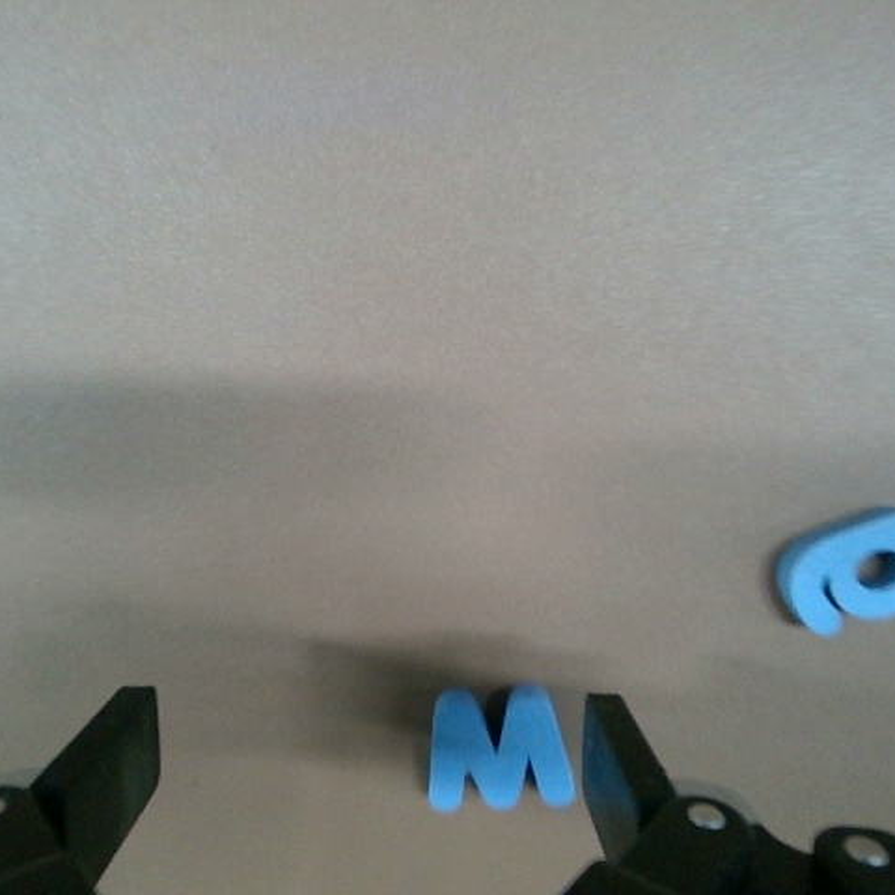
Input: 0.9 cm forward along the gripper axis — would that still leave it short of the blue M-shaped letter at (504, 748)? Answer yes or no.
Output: yes
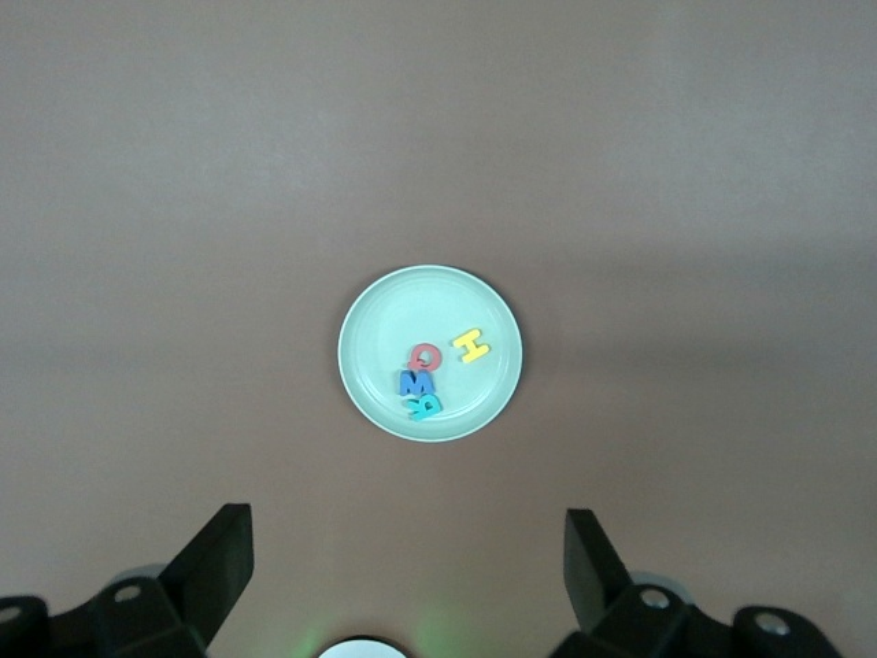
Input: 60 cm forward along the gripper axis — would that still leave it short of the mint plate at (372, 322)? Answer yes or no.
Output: no
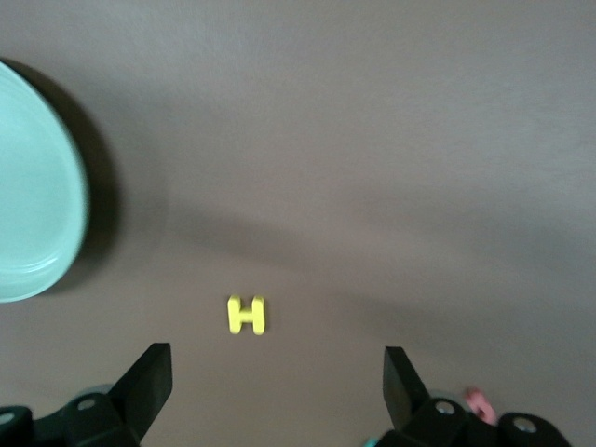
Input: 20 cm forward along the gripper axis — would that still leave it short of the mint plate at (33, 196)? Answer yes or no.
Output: no
